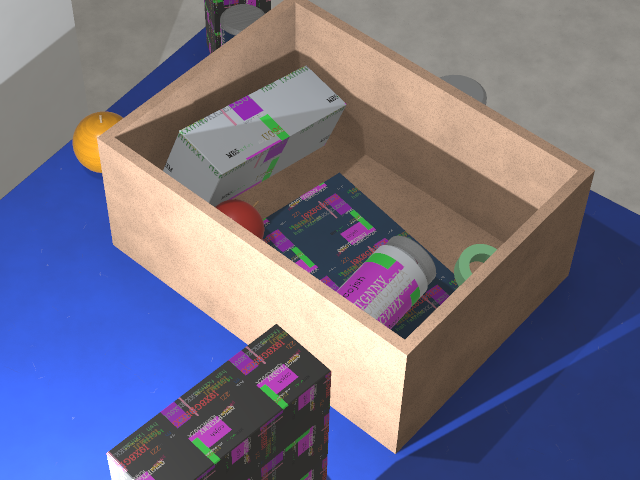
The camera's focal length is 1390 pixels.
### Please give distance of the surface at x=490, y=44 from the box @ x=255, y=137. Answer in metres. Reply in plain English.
I get 1.30 metres.

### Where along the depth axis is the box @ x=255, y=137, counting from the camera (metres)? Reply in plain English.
The camera is 1.47 metres from the box @ x=255, y=137.

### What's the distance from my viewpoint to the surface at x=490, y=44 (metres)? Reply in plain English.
Roughly 2.68 metres from the viewpoint.

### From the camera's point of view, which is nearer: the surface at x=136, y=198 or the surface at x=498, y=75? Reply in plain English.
That's the surface at x=136, y=198.

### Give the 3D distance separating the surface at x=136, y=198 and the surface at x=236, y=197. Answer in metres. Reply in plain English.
It comes to 0.18 metres.

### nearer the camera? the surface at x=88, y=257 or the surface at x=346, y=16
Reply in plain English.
Pretty sure it's the surface at x=88, y=257.

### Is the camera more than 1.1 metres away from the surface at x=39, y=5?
yes

